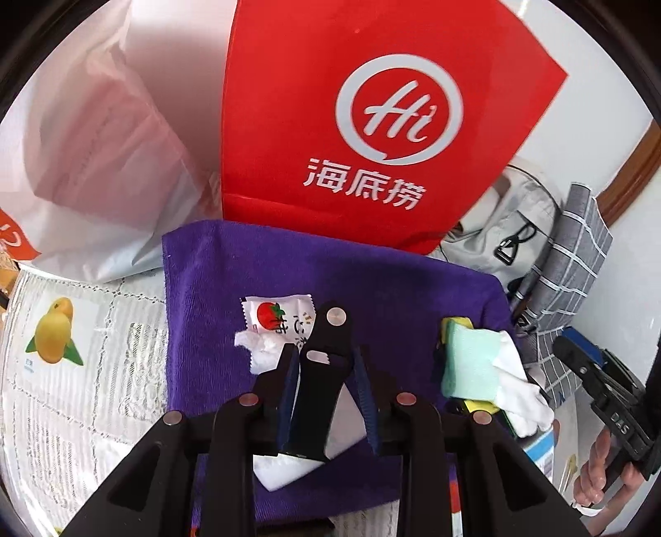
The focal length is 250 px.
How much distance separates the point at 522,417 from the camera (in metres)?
0.154

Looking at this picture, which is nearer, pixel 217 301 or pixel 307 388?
pixel 307 388

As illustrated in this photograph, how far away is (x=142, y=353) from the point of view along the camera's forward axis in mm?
155

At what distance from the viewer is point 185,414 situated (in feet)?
0.399

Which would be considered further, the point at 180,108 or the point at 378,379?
the point at 180,108

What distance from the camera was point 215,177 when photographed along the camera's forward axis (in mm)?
209

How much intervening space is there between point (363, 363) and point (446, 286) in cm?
20.0

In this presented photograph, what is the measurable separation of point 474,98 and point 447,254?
22.2 centimetres

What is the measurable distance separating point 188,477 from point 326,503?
0.111 metres

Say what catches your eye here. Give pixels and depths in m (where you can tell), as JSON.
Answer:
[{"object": "pale plastic bag", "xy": [83, 145]}, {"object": "red paper bag", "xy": [372, 103], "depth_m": 0.124}, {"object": "purple towel", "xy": [231, 264], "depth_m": 0.184}, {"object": "small white packet", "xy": [277, 318], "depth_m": 0.186}, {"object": "crumpled tissue", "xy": [260, 347], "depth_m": 0.165}, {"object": "lace-covered bench", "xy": [62, 393]}]

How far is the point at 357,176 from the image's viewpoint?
0.575 ft

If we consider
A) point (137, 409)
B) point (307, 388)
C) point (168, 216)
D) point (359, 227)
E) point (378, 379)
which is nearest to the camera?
point (378, 379)

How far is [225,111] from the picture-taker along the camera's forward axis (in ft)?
0.409

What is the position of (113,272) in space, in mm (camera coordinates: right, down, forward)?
(-169, -11, 148)

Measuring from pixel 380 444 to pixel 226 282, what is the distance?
0.154 meters

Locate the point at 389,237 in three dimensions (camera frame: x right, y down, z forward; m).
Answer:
(0.060, -0.047, 0.233)

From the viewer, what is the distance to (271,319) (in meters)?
0.183

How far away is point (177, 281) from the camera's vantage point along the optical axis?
6.42 inches
